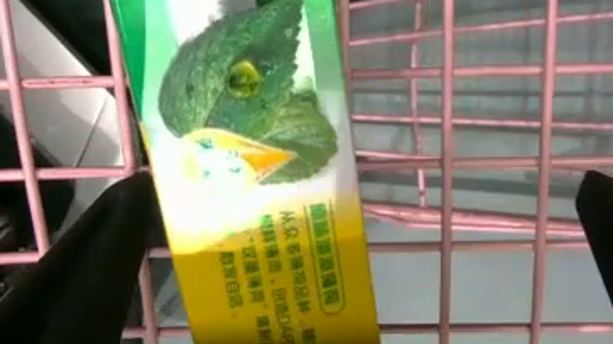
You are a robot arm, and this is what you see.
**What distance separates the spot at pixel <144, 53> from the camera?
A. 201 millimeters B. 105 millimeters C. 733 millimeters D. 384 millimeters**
B. 105 millimeters

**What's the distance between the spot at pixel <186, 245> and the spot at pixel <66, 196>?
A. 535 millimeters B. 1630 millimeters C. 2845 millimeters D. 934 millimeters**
A. 535 millimeters

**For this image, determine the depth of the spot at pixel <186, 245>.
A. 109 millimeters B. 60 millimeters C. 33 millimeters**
A. 109 millimeters

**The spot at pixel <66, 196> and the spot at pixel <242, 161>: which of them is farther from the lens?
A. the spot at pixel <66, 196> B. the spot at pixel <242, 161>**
A. the spot at pixel <66, 196>

